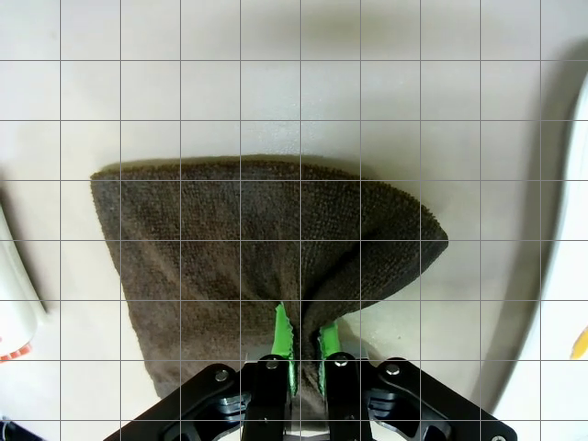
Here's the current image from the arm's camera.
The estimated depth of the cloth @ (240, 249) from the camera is 5.4 inches.
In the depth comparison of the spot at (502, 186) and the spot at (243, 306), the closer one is the spot at (502, 186).
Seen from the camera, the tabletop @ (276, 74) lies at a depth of 4.6 inches.
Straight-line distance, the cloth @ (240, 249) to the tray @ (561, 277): 6.2 inches.
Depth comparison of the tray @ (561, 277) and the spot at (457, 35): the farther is the tray @ (561, 277).
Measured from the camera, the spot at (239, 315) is 6.0 inches away.
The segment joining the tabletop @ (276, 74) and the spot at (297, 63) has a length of 0.3 inches.
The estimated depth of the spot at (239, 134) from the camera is 5.0 inches.
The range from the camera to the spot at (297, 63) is 4.5 inches.
